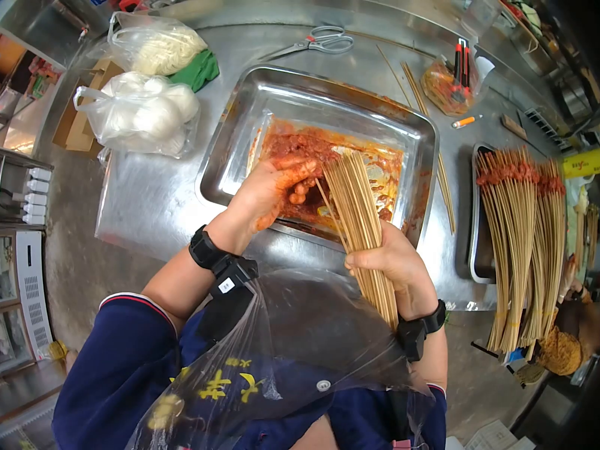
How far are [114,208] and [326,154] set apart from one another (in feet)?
1.506

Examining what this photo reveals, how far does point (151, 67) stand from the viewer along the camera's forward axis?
339mm

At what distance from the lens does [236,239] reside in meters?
0.274

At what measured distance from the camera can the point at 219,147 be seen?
1.200 feet

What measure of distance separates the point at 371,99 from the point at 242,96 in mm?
240

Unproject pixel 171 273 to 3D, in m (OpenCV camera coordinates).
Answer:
(-0.161, 0.063, 0.256)

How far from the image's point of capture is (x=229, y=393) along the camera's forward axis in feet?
0.428

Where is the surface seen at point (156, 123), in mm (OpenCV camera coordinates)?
(-218, -159, 282)

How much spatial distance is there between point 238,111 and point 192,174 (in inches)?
5.88

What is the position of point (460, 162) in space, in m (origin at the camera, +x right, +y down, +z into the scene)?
(0.361, -0.134, 0.409)

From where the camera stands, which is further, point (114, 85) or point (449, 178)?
point (449, 178)

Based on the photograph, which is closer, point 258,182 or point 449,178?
point 258,182

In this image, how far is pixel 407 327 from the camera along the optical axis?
0.798 feet

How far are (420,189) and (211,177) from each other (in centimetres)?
36.7

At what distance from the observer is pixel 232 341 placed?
0.552ft

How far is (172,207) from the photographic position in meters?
0.391

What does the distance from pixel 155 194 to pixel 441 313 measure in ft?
1.734

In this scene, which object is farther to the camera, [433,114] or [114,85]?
[433,114]

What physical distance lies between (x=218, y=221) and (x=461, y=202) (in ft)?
1.532

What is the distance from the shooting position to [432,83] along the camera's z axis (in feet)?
1.207

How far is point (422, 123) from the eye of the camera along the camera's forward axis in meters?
0.385
